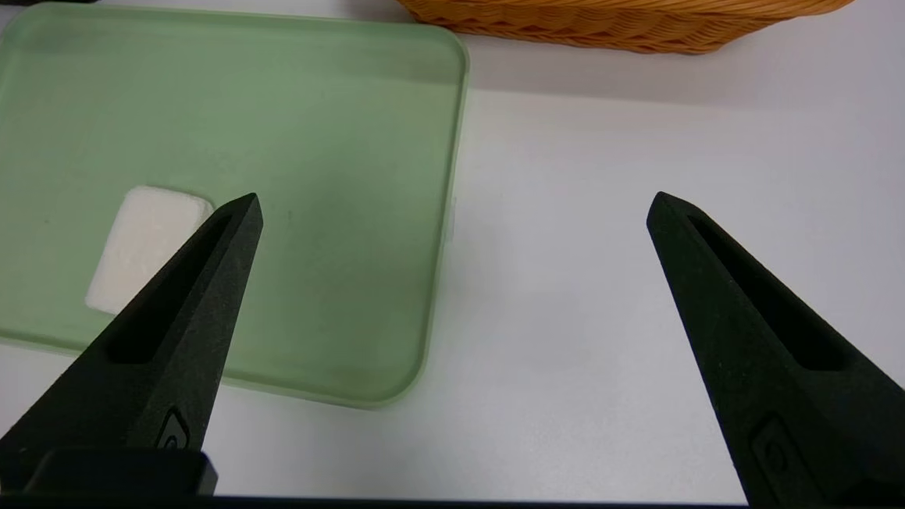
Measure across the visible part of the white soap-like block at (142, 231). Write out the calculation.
Physical span ≈ 8.5 cm
Edge pixels: (86, 293), (179, 192)
Span in pixels = sqrt((179 - 86)^2 + (293 - 192)^2) = 137 px
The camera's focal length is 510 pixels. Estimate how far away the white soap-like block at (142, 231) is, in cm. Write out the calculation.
Distance = focal length * physical span / span in pixels = 510 * 8.5 / 137 = 31.6 cm
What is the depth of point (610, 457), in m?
0.289
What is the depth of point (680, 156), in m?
0.339
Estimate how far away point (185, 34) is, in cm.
40.6
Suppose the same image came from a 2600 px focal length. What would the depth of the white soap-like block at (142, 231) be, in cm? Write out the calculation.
Distance = focal length * physical span / span in pixels = 2600 * 8.5 / 137 = 161.3 cm
